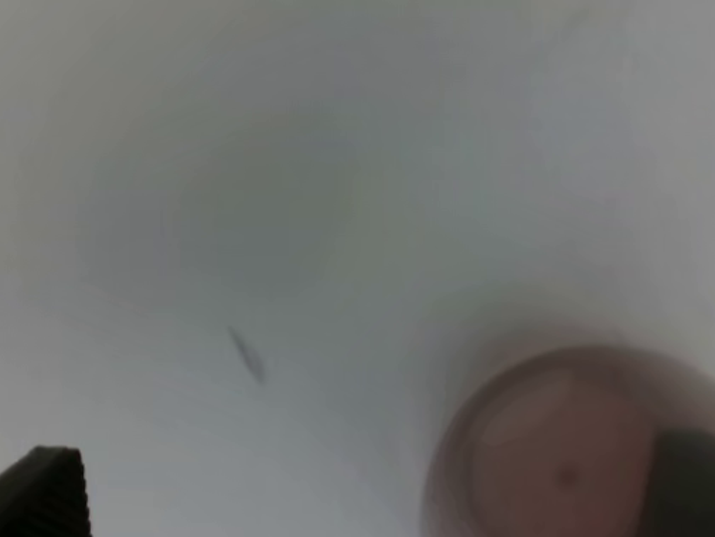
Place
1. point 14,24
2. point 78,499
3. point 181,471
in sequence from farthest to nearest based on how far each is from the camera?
1. point 181,471
2. point 14,24
3. point 78,499

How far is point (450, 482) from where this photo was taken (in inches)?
6.75

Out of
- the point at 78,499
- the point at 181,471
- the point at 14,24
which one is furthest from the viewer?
the point at 181,471

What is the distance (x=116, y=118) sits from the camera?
0.503 ft

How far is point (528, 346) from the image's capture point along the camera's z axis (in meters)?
0.166

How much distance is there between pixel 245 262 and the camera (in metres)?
0.160

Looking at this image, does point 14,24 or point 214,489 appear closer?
point 14,24

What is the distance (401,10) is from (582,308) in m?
0.065

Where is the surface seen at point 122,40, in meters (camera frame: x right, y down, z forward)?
(-0.041, -0.040, 0.150)

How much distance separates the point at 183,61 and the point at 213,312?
0.152ft

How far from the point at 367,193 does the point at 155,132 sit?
40 mm

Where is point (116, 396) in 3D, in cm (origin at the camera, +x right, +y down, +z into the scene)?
(-4.7, 2.5, 16.6)

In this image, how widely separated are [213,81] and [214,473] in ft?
0.250

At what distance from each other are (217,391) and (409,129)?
6.2 cm

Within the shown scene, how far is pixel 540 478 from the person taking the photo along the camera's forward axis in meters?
0.170

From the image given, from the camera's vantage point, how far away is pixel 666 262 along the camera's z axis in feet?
0.533

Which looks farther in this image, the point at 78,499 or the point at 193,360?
the point at 193,360

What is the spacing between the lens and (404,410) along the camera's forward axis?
168 millimetres

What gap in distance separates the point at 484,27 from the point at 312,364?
70 millimetres

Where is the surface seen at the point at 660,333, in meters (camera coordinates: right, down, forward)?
(0.058, 0.012, 0.166)

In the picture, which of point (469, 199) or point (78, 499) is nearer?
point (78, 499)

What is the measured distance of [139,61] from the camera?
151 millimetres

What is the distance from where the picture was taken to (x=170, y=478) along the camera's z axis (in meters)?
0.170
